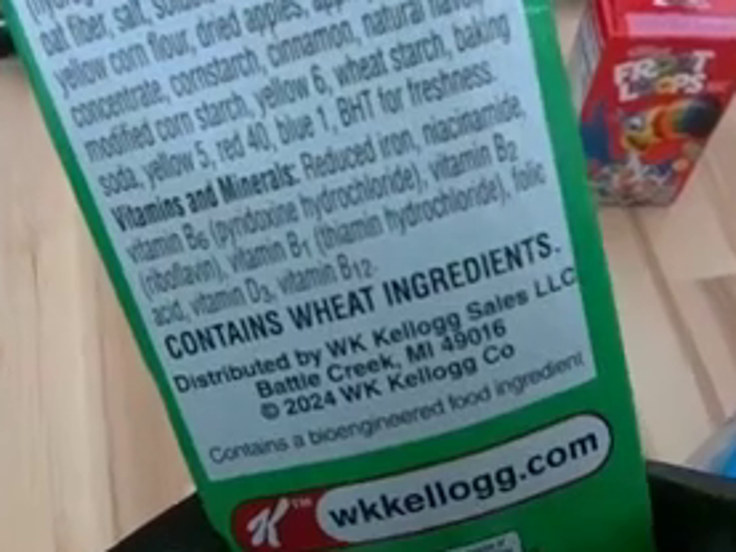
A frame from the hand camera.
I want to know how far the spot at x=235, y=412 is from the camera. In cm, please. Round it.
8 centimeters
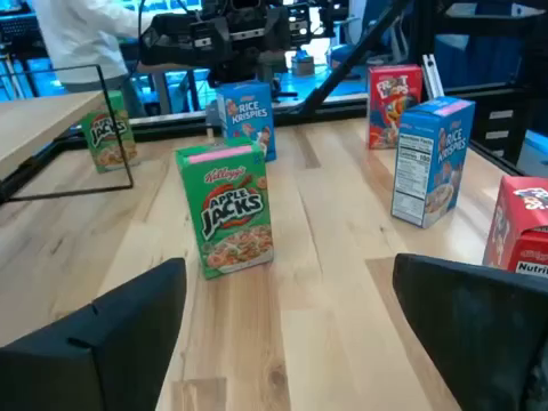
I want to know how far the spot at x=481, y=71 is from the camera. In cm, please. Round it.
169 centimeters
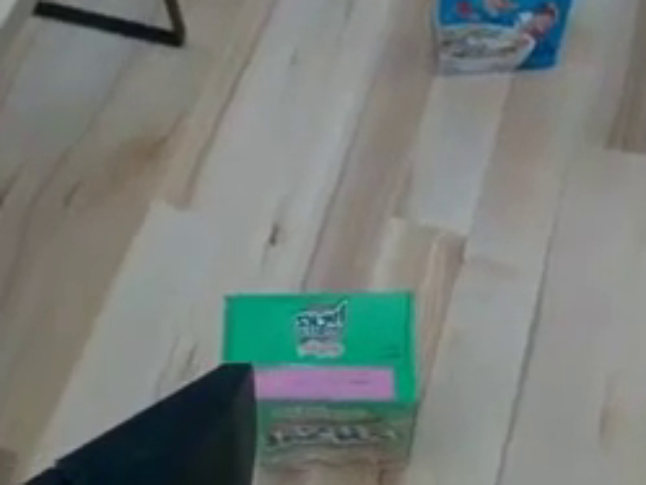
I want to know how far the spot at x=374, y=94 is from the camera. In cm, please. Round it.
51 centimeters
